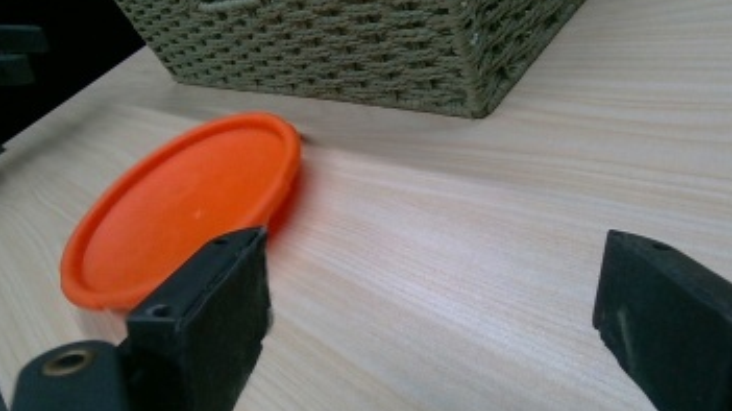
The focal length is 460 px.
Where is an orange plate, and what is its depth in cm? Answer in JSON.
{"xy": [205, 190], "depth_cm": 28.0}
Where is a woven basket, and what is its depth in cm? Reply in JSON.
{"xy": [407, 38], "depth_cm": 23.0}
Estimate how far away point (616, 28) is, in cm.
25.3
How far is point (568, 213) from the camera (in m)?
0.179
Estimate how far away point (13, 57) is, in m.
0.403
